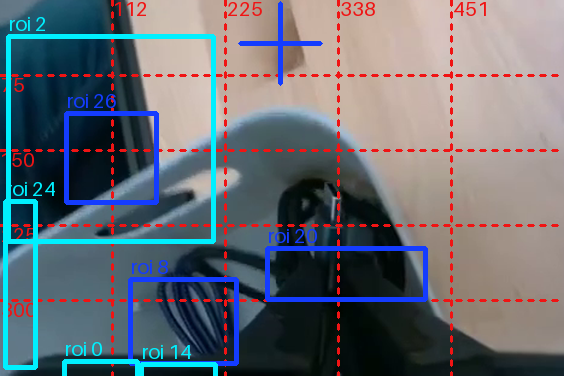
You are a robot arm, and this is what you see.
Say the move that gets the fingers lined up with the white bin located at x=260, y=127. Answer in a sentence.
Translate 17 mm left and 41 mm up.

